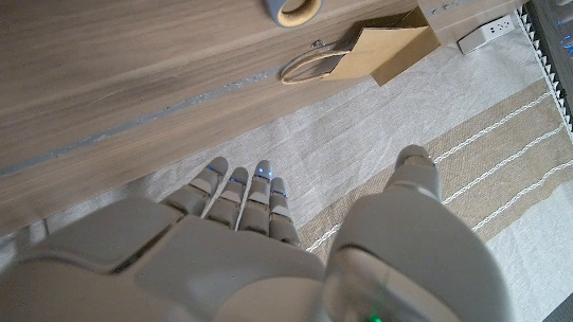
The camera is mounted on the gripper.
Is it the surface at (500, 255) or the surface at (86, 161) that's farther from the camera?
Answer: The surface at (500, 255), by depth.
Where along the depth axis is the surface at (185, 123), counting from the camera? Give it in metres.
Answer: 0.330 meters.
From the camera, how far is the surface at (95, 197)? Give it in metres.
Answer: About 0.457 meters from the camera.
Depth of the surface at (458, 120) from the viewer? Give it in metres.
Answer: I'd estimate 0.713 meters.
